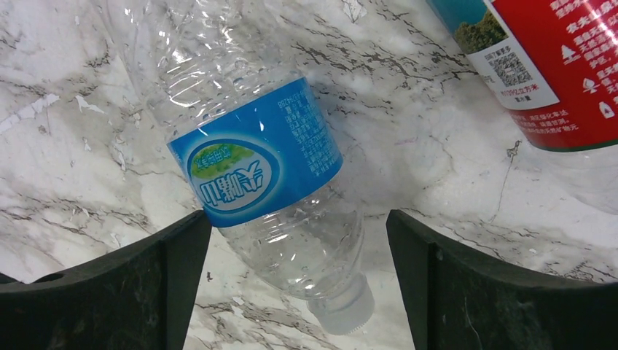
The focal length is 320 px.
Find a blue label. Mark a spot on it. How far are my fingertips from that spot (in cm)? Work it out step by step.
Where the fingertips would meet: at (296, 216), depth ~ 14.9 cm
Blue label: at (260, 157), depth ~ 11.1 cm
Forward = object depth - fingertip depth = 11.1 - 14.9 = -3.8 cm
Right of the fingertips ~ -1.1 cm
Down from the fingertips ~ -2.5 cm
Distance = sqrt(forward**2 + right**2 + down**2) = sqrt((-3.8)**2 + (-1.1)**2 + (-2.5)**2) = 4.7 cm
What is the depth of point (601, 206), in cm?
15.1
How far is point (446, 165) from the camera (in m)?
0.16
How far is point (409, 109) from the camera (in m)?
0.15
